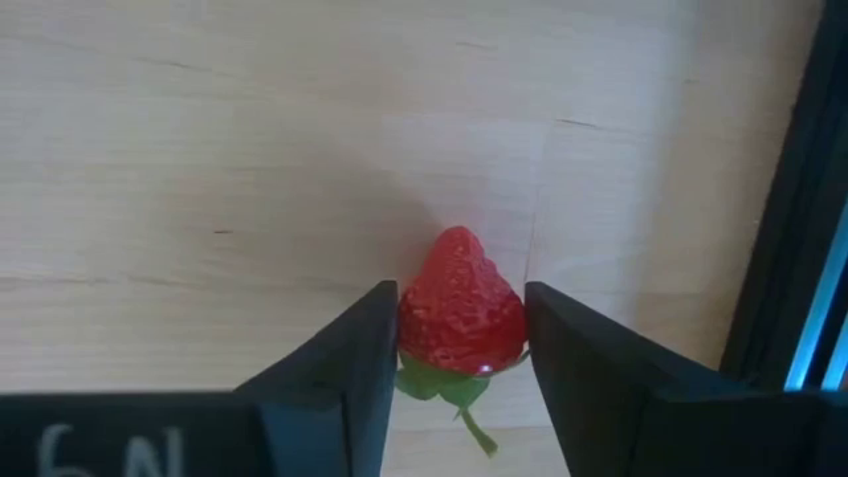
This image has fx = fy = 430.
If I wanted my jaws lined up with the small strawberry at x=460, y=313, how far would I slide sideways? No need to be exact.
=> Left by 2 mm
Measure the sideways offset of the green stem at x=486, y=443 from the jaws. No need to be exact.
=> Right by 9 mm
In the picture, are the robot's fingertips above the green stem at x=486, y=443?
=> Yes
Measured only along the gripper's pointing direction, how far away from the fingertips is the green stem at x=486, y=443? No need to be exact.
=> 7 mm
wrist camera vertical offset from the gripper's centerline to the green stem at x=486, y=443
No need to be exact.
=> Down by 50 mm
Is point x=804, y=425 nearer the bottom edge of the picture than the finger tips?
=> Yes
